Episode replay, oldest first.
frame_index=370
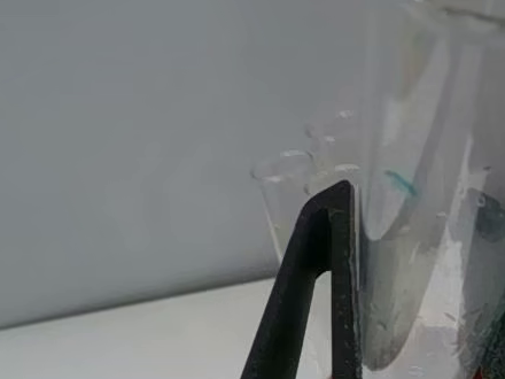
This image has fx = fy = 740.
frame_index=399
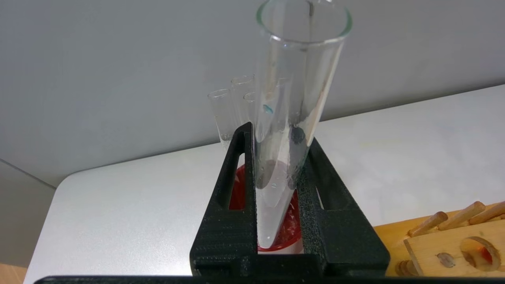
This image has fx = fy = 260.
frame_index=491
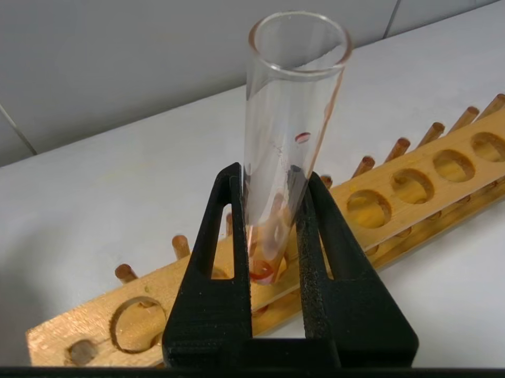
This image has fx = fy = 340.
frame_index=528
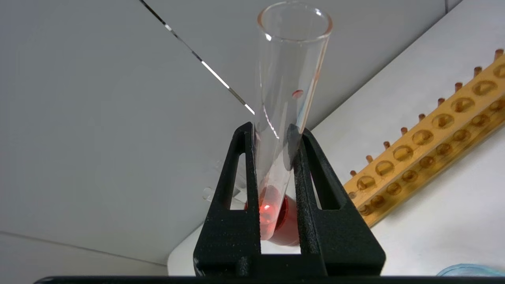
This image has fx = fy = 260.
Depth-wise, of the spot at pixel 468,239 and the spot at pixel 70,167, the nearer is the spot at pixel 468,239.
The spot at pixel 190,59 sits 365 mm from the camera.
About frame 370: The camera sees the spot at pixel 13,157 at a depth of 330 mm.
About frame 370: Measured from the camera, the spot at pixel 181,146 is 328 mm away.
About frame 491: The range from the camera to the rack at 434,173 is 183 mm.
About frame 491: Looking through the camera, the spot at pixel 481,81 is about 364 mm away.
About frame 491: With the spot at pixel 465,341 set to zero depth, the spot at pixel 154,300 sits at -81 mm.
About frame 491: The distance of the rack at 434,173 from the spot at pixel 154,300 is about 154 mm.
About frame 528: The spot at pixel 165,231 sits 556 mm from the camera.
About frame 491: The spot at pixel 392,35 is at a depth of 409 mm.
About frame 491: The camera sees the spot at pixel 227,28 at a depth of 295 mm.
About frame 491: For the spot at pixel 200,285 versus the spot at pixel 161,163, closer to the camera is the spot at pixel 200,285.
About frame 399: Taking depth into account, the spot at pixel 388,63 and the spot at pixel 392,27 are 50 mm apart.
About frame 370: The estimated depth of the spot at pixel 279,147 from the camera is 330 mm.
